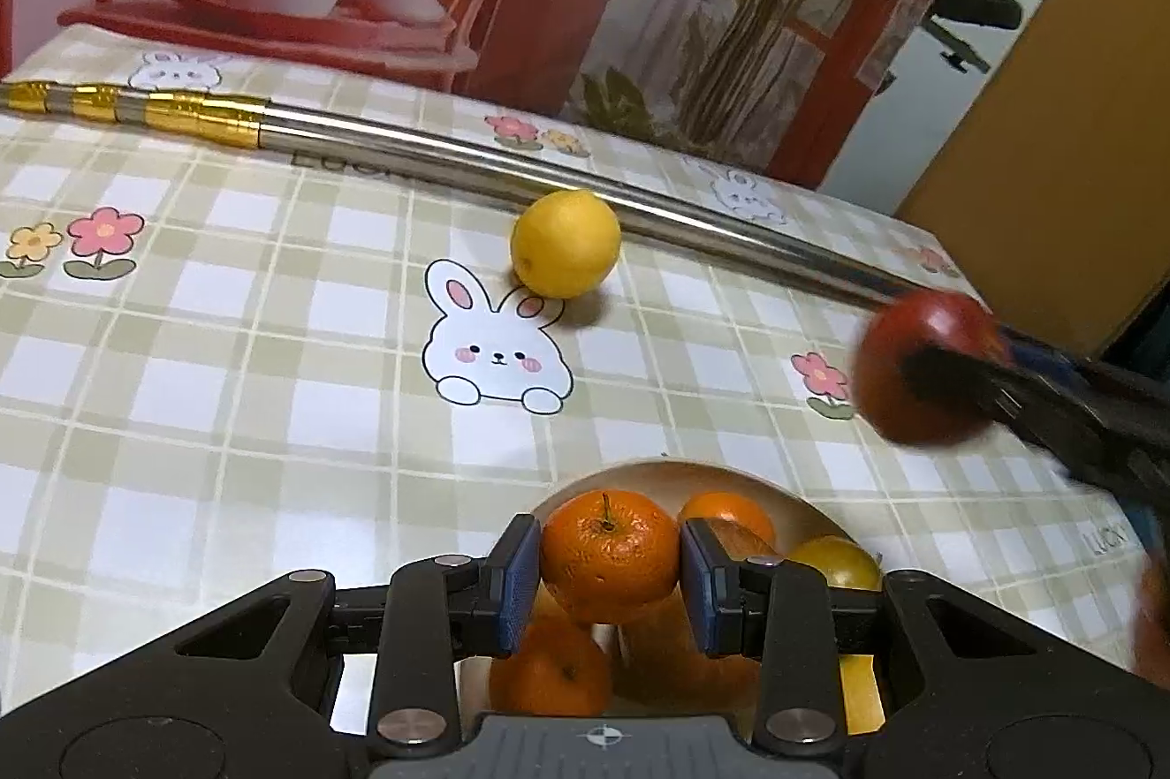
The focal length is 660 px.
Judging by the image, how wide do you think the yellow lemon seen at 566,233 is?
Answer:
5.4 centimetres
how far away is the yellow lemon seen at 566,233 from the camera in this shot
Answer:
31.4 centimetres
